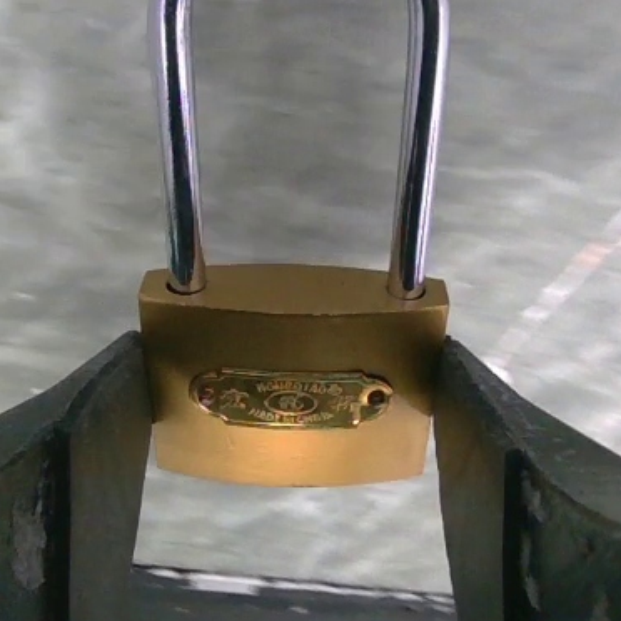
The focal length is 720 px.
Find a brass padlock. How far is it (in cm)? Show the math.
Position in the image: (292, 351)
Endpoints: (164, 174), (433, 174)
Size in pixels = 433 - 164 = 269 px
True size ~ 4.5 cm
Distance from the camera = focal length * true size / size in pixels = 720 * 4.5 / 269 = 12.0 cm
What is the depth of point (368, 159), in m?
0.172
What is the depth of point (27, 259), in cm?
17.0
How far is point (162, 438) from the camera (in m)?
0.142
